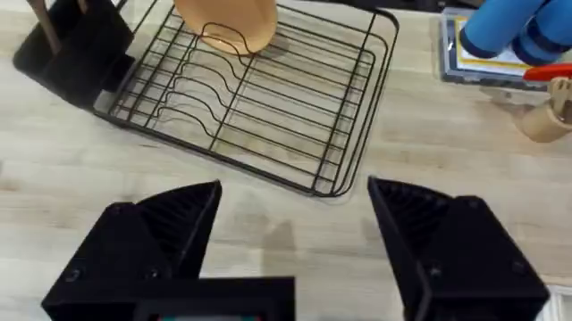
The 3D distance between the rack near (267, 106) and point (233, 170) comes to 121 mm.
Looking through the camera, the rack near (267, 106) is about 538 mm away.
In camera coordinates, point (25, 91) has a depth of 537 mm.
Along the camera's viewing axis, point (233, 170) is 502 mm out.
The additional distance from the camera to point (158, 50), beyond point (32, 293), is 124 mm.
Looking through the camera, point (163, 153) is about 508 mm away.
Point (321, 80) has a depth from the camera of 557 mm.
